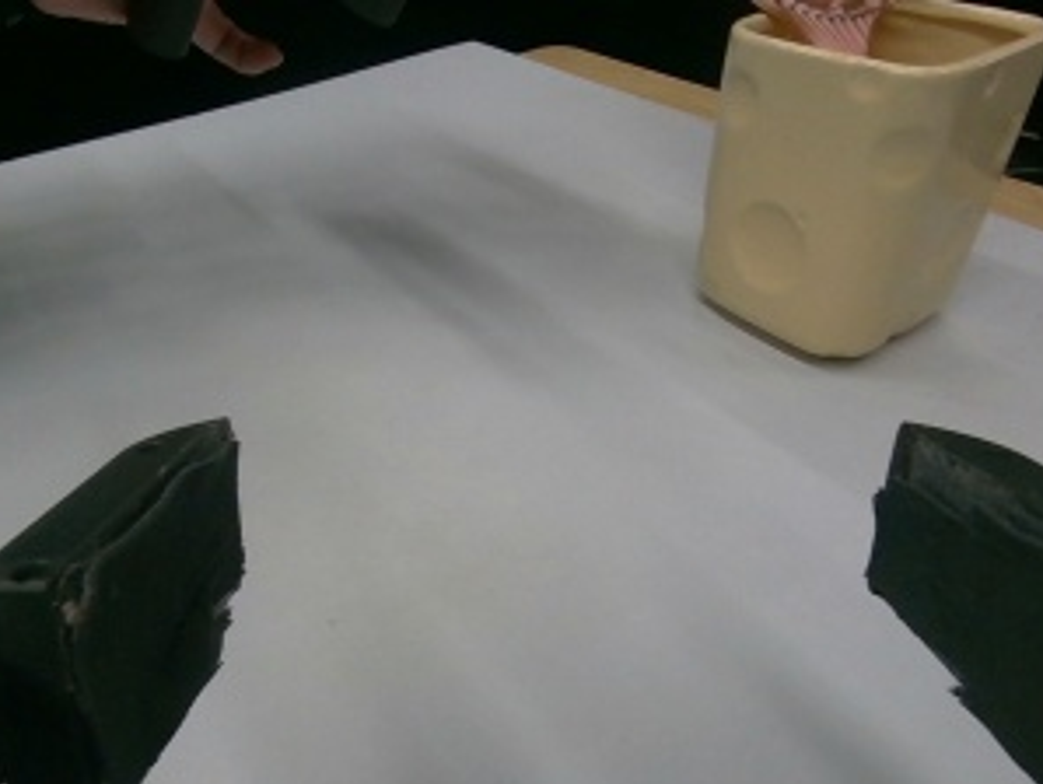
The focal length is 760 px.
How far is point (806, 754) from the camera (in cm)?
17.9
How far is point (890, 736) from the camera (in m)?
0.18
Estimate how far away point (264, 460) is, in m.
0.27
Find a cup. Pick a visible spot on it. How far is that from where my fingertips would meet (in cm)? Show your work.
Where the fingertips would meet: pixel (538, 463), depth ≈ 11.2 cm
Cup: pixel (862, 180), depth ≈ 23.7 cm
Forward = object depth − fingertip depth = 23.7 − 11.2 = 12.5 cm
Right of the fingertips ≈ 11.2 cm
Down from the fingertips ≈ -8.1 cm
Straight-line distance = √(forward² + right² + down²) = √(12.5² + 11.2² + (-8.1)²) = 18.6 cm
